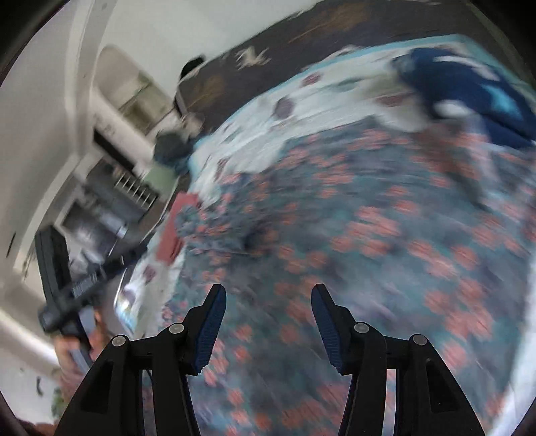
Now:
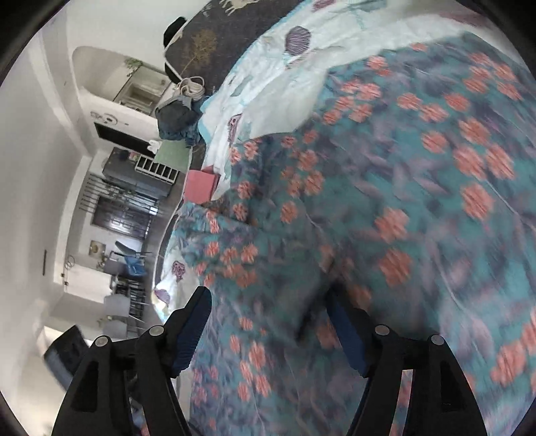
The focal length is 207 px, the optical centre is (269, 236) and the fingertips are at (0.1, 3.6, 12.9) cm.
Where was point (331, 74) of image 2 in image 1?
[290, 142]
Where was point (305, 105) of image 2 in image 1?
[270, 159]
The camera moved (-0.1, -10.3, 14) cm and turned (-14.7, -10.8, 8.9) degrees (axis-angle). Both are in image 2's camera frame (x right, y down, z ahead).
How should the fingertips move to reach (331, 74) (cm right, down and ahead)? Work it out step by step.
Match in image 1: (290, 142)
Lens distortion: too large to triangulate
Depth ≈ 14.8 cm
Right of the camera ≈ 6.0 cm
Down from the camera ≈ -15.6 cm
Offset = (right, down, depth) − fingertips = (6.0, -15.6, 14.8) − (0.1, 3.6, 12.9) = (5.9, -19.2, 1.9) cm
Between the fingers? no
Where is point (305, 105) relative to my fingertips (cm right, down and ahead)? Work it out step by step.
Match in image 1: (270, 159)
Lens distortion: too large to triangulate
Depth ≈ 18.5 cm
Right of the camera ≈ 3.8 cm
Down from the camera ≈ -13.9 cm
Offset = (right, down, depth) − fingertips = (3.8, -13.9, 18.5) − (0.1, 3.6, 12.9) = (3.7, -17.5, 5.6) cm
Between the fingers? no
